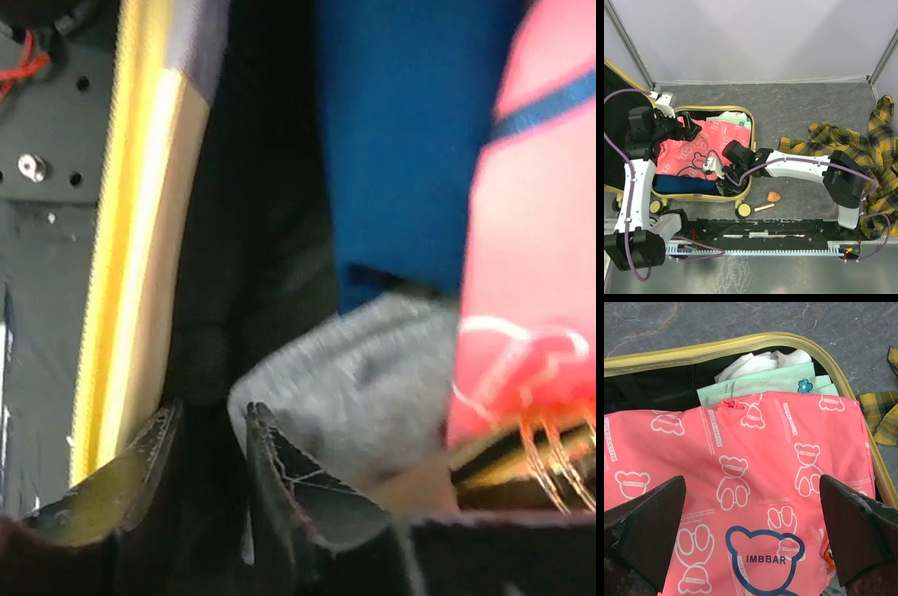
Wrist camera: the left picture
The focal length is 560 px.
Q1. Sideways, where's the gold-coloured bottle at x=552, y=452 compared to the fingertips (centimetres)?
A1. right 6.8 cm

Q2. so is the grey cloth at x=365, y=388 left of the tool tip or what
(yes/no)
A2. no

